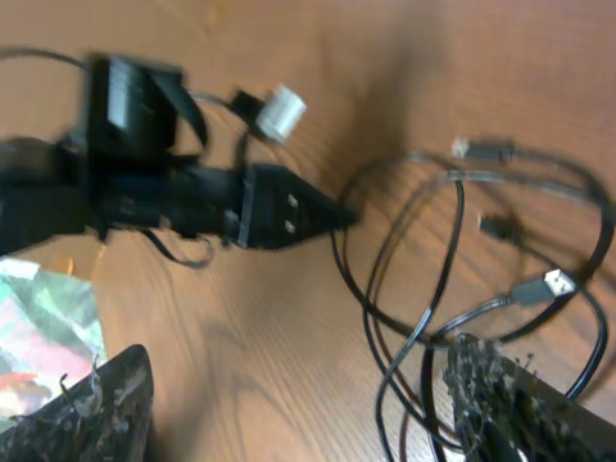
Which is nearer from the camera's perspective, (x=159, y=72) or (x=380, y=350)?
(x=159, y=72)

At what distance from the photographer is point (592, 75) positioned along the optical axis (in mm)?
269

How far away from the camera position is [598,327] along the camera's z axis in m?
0.227

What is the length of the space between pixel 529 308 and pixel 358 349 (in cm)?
13.2

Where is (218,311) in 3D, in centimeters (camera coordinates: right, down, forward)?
(-10.8, 9.6, 49.6)

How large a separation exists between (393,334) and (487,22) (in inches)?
10.16

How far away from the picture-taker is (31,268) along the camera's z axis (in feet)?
2.823

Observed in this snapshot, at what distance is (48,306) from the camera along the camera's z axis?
90.8 centimetres

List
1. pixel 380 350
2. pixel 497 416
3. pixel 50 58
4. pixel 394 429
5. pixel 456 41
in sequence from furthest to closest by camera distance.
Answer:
pixel 50 58 → pixel 456 41 → pixel 380 350 → pixel 394 429 → pixel 497 416

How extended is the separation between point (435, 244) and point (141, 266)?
55.7 centimetres

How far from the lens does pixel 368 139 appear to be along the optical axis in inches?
15.65

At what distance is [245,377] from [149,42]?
26.85 inches

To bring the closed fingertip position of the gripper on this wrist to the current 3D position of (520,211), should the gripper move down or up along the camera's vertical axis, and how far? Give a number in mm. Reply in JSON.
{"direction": "up", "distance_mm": 47}

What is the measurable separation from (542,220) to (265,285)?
272 mm

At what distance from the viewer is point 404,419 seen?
291 mm

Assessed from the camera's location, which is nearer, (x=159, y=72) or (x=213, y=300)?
(x=159, y=72)

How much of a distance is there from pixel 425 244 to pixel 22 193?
27.5cm

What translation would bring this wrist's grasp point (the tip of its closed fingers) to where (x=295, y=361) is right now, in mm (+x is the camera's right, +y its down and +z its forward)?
(-7, 85, 288)

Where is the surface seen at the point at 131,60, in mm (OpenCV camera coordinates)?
(-117, -113, 269)

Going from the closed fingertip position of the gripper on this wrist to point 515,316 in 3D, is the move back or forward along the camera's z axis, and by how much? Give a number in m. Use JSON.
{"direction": "forward", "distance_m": 0.166}

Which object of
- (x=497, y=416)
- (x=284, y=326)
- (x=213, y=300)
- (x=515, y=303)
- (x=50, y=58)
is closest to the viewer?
(x=497, y=416)

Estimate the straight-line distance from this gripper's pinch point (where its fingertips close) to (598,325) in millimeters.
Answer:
208

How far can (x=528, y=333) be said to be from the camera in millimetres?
252

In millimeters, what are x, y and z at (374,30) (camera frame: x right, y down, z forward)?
(69, -211, 439)

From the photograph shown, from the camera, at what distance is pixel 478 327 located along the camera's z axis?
274mm

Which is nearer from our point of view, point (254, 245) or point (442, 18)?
point (254, 245)

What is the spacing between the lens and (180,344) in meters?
0.540
